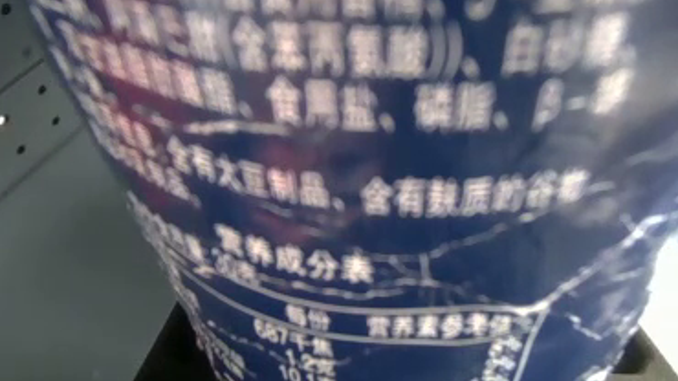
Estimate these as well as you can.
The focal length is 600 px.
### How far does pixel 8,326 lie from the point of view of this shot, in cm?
approximately 27.6 cm

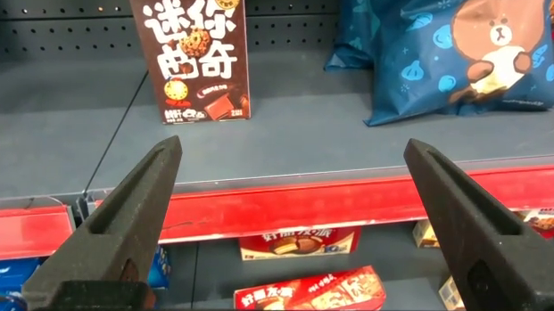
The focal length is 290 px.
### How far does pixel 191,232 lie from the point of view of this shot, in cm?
approximately 24.1 cm

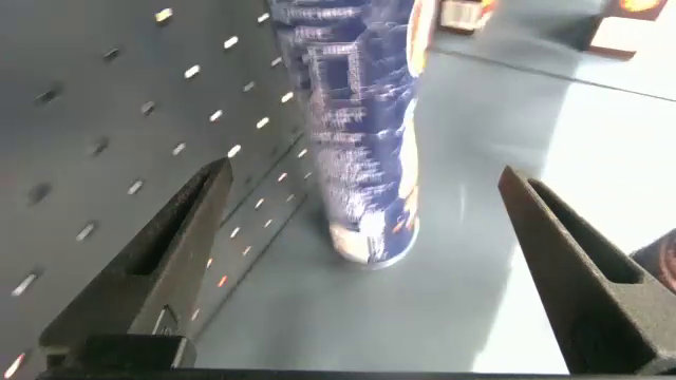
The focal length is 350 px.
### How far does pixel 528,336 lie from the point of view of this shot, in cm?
approximately 20.3 cm

